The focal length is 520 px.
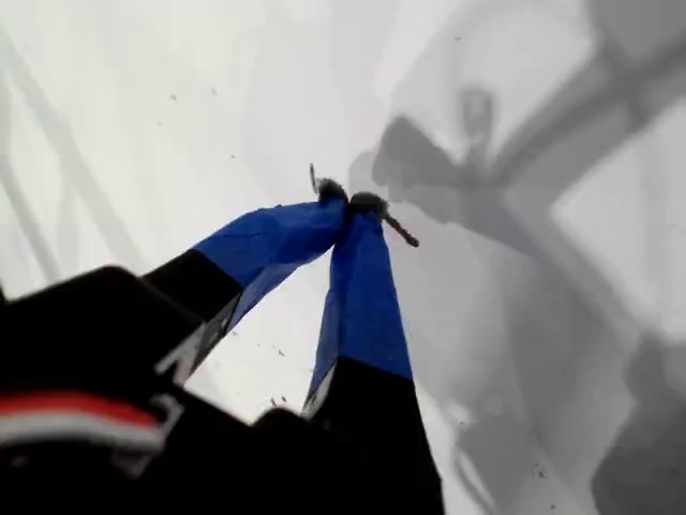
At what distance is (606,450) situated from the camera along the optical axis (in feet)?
0.503

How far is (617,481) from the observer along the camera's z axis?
15.3 centimetres

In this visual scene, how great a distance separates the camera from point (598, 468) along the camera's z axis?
6.19 inches

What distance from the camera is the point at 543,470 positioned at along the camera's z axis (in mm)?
172

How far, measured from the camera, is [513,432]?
0.578ft
